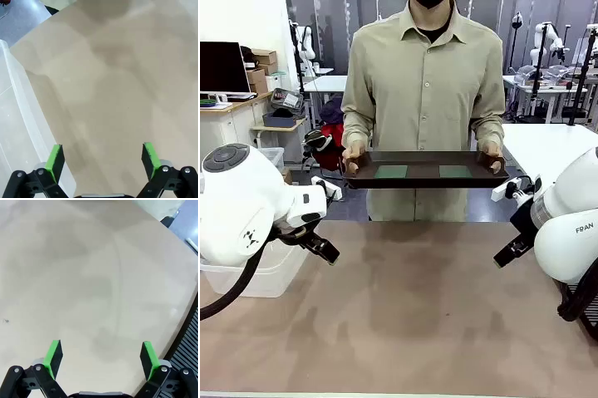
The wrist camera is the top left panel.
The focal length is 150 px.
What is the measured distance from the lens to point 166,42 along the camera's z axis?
0.897 ft

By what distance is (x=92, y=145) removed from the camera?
0.840 feet

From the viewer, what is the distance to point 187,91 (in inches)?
9.79

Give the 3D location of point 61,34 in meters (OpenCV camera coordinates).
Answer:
(-0.086, -0.147, 0.313)

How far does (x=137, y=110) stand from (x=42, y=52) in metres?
0.238

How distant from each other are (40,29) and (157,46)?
0.921 ft

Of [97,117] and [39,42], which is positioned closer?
[97,117]

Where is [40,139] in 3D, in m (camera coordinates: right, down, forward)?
(-0.076, 0.051, 0.177)

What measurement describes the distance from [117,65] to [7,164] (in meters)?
0.324

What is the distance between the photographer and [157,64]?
26.7 centimetres

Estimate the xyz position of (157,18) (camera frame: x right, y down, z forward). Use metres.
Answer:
(0.133, -0.185, 0.288)

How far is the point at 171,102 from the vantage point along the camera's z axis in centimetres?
25.0

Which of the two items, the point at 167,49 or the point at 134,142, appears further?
the point at 167,49

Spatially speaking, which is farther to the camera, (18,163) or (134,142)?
(18,163)

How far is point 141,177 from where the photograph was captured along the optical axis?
0.762ft

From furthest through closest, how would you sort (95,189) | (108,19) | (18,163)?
(108,19) > (18,163) > (95,189)

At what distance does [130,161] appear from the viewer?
0.791ft

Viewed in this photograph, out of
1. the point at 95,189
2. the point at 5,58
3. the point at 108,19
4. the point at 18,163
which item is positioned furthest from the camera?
the point at 108,19

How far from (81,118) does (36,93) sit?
0.362 feet

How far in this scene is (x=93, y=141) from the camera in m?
0.257

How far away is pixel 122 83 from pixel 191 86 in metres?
0.137

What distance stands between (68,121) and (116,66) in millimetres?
138

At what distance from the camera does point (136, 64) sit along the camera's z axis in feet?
0.897
